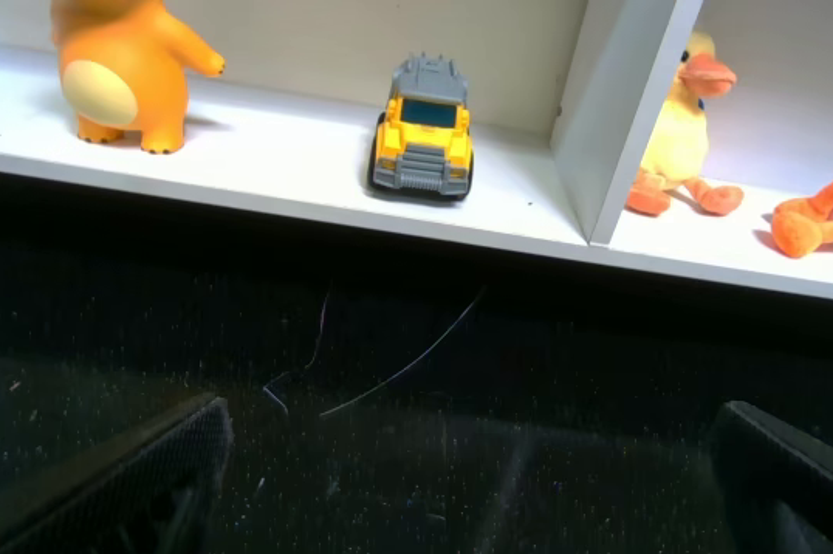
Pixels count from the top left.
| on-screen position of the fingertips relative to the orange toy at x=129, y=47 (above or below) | below |
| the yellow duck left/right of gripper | right |
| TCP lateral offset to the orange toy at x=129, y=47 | left by 18 cm |
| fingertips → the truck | 23 cm |
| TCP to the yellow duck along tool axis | 30 cm |
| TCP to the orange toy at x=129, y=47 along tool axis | 23 cm |
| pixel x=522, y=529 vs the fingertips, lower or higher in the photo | lower |
